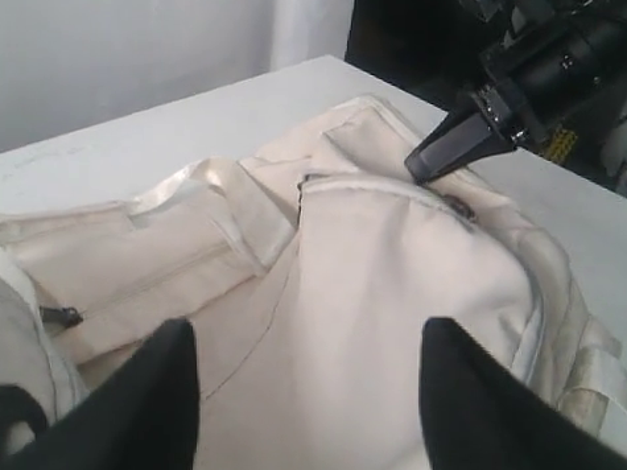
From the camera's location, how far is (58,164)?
26.11 inches

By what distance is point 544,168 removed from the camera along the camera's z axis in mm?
795

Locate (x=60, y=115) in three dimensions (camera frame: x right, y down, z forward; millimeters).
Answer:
(-286, -135, 724)

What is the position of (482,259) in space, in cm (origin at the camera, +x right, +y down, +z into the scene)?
(9.2, 1.3, 35.9)

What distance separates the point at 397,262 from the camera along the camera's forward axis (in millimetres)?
385

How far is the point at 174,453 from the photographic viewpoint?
10.3 cm

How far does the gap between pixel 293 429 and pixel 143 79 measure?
528mm

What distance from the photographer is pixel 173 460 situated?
0.10 metres

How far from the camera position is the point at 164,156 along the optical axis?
70.2 cm

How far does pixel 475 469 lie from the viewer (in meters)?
0.09

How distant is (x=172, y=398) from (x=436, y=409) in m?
0.04

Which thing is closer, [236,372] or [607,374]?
[607,374]

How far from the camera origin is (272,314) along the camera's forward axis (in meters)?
0.47

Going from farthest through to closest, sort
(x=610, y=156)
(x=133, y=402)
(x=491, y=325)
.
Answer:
(x=610, y=156)
(x=491, y=325)
(x=133, y=402)

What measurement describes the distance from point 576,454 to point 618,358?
0.33 metres

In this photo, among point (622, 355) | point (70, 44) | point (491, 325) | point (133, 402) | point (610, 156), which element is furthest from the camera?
point (610, 156)

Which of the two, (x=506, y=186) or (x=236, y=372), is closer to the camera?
(x=236, y=372)

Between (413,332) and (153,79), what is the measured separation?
1.851 ft

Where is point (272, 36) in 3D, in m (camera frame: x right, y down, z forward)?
(-0.059, -0.288, 0.925)

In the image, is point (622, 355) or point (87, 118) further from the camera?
point (87, 118)

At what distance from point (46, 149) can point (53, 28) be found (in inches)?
4.96

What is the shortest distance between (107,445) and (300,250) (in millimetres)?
389

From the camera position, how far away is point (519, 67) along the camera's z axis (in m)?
0.40
